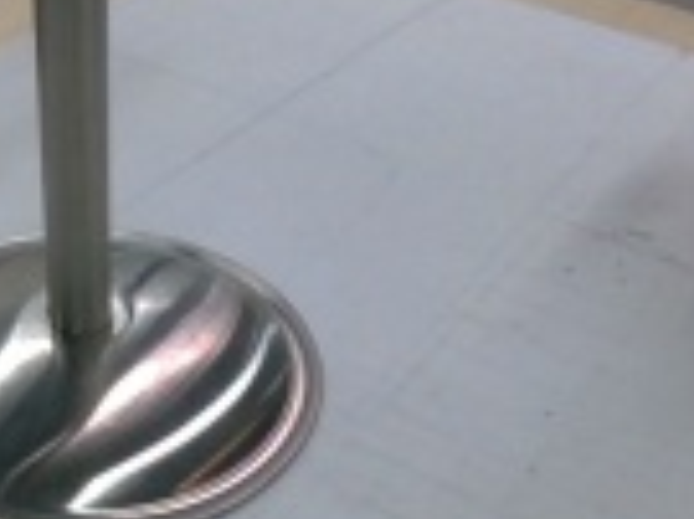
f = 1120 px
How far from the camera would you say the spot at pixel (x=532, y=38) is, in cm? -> 59.7 centimeters
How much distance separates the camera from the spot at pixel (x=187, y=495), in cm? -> 29.6 centimeters
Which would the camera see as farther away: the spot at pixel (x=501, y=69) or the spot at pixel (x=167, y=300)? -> the spot at pixel (x=501, y=69)
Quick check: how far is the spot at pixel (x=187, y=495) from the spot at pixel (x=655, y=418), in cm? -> 15.4 centimeters
